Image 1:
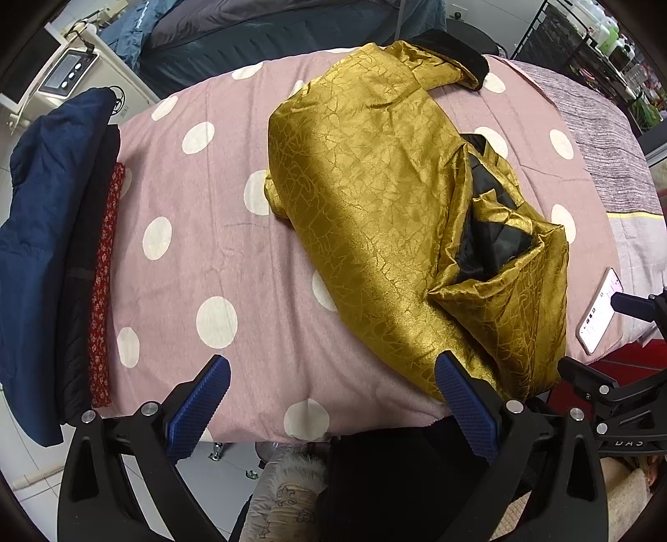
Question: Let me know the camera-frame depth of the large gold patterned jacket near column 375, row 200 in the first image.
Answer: 20.2 centimetres

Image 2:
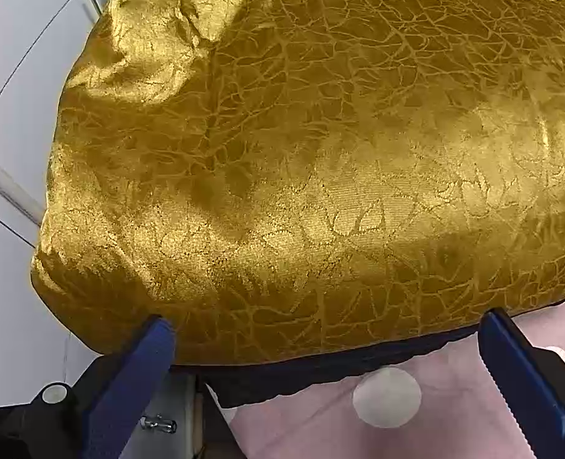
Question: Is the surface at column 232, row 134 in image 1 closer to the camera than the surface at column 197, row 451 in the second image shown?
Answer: yes

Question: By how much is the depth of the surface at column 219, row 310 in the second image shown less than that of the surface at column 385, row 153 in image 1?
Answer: 5.8 centimetres

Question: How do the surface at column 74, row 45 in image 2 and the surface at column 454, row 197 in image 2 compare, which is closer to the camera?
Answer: the surface at column 454, row 197 in image 2

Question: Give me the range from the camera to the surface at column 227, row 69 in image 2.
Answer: 17.7 centimetres

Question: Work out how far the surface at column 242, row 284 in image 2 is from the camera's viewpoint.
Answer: 13.7 centimetres

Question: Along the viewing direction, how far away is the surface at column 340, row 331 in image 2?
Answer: 14.7 centimetres

